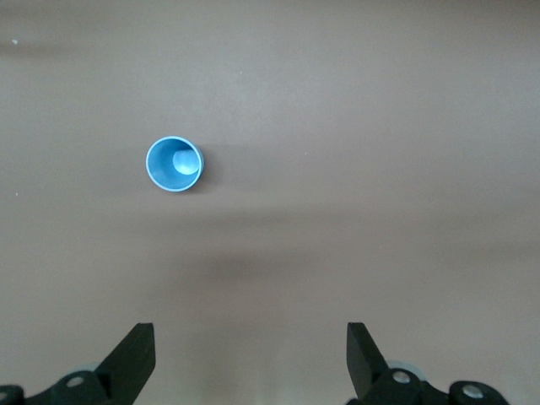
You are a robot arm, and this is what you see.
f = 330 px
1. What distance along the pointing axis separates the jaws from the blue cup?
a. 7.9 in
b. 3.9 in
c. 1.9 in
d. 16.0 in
d. 16.0 in
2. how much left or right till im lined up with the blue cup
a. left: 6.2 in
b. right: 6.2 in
a. left: 6.2 in
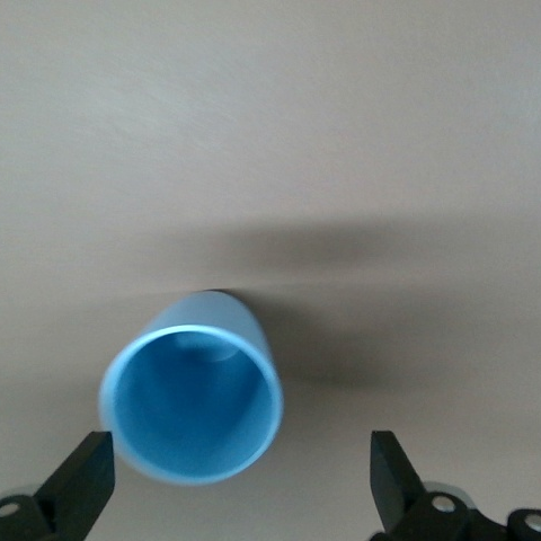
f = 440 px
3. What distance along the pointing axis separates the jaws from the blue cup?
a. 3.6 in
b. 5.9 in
a. 3.6 in
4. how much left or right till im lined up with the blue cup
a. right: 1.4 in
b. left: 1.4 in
b. left: 1.4 in
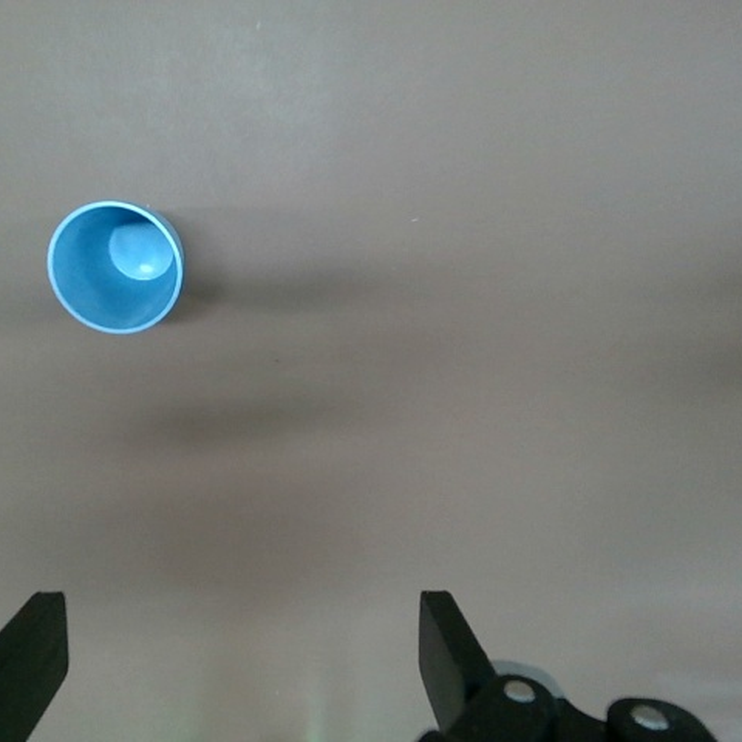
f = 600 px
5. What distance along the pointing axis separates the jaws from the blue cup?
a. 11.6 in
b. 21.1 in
a. 11.6 in
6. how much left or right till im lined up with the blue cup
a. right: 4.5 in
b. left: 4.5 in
b. left: 4.5 in
